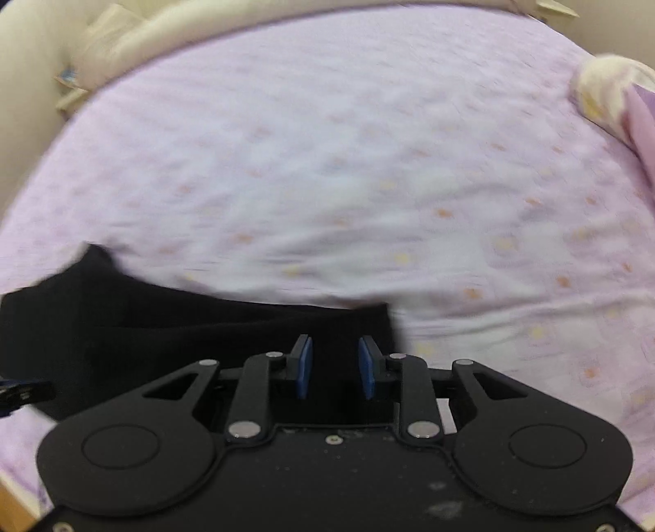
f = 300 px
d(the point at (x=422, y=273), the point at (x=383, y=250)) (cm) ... 3.4
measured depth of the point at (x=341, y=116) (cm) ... 31.6
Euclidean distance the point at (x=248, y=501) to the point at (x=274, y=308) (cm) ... 17.3
